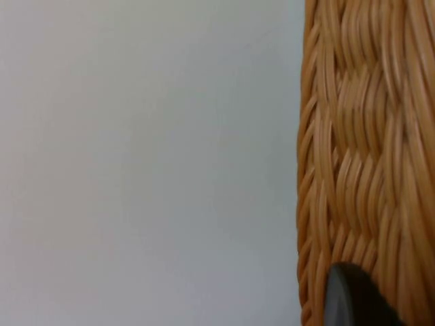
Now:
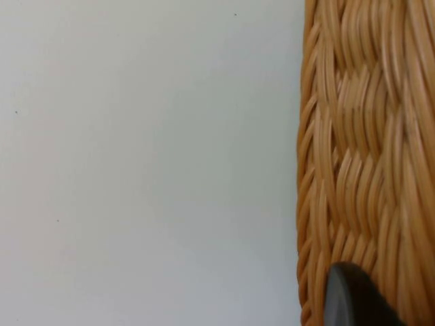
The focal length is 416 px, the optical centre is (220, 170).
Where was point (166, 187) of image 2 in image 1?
[107, 169]
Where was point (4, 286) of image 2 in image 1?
out of view
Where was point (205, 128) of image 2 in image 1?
[145, 106]
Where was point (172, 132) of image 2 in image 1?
[109, 113]
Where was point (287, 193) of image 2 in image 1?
[235, 169]
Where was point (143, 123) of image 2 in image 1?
[77, 104]
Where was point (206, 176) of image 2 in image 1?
[150, 155]
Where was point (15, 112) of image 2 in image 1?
out of view
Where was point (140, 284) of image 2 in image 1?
[85, 268]
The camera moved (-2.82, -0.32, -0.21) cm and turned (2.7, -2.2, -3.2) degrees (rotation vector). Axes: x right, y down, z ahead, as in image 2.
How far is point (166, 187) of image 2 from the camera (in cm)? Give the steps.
Match in image 1: (107, 169)
Lens distortion: small
With the camera's turn undone = (107, 169) rotated by (-2.7, 2.2, 3.2) degrees = (124, 183)
Shift in x = 124 - 166 = -42 px
Pixels from centre = 124 - 220 = -96 px
Depth = (focal length * move right - pixels from centre * move ahead) / shift = (416 * (-2.82) - (-96) * (-0.21)) / (-42) = (-1173.12 - 20.16) / (-42) = -1193.28 / (-42) = 28.4 cm
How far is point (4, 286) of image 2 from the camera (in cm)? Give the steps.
Match in image 1: out of view, so can't triangulate
Estimated depth: about 24.0 cm
